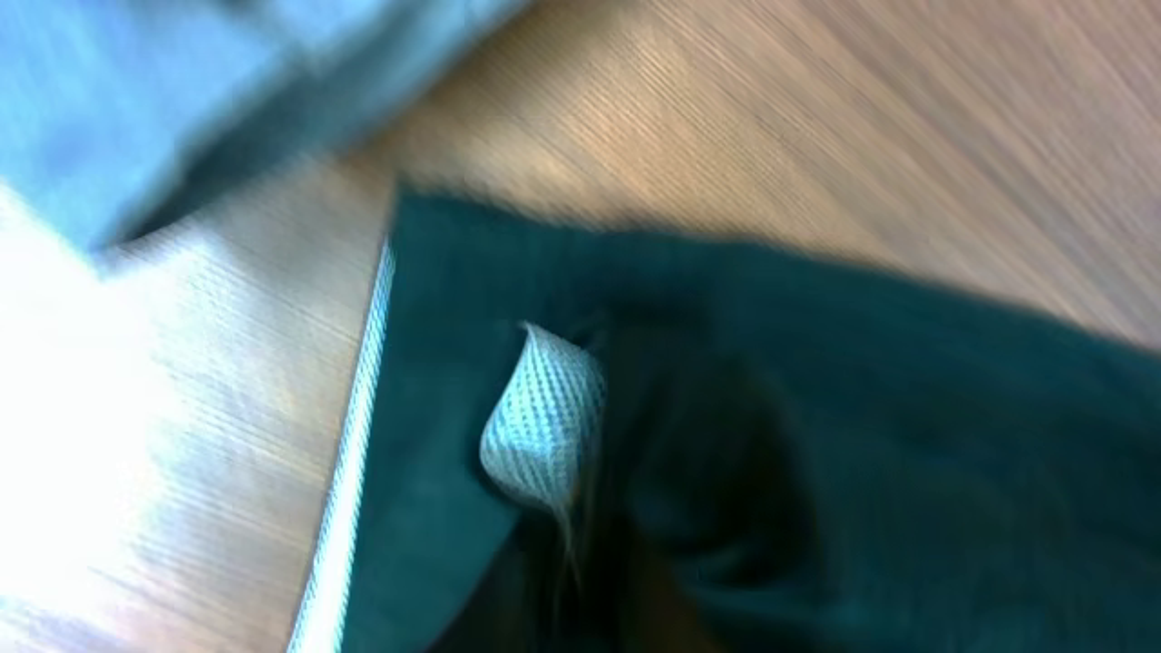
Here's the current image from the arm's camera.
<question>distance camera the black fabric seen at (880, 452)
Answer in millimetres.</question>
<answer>228 millimetres</answer>
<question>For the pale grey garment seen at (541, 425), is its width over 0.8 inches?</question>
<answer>yes</answer>
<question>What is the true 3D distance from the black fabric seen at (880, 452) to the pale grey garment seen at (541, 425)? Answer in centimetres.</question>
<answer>13.7 centimetres</answer>
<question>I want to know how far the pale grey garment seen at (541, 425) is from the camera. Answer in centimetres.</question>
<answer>18.6 centimetres</answer>
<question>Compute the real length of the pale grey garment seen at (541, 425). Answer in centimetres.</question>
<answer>5.4 centimetres</answer>
